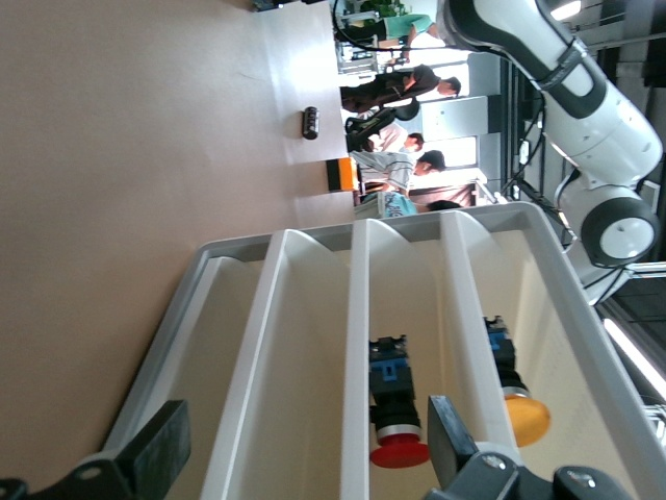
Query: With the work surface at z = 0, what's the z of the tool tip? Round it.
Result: Approximately 0.14 meters
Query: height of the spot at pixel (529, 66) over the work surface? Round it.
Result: Approximately 0.36 meters
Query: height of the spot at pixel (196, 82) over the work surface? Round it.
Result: Approximately 0.00 meters
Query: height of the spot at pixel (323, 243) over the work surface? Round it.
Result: Approximately 0.12 meters
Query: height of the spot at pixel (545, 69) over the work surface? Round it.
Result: Approximately 0.38 meters
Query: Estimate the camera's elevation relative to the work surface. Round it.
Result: Approximately 0.19 meters
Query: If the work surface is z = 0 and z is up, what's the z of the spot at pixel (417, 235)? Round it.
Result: Approximately 0.20 meters
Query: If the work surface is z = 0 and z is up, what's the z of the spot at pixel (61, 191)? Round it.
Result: Approximately 0.00 meters
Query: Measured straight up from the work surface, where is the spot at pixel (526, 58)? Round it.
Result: Approximately 0.36 meters
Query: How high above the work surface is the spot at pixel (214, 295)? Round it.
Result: Approximately 0.03 meters
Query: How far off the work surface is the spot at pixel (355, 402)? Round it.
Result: Approximately 0.15 meters
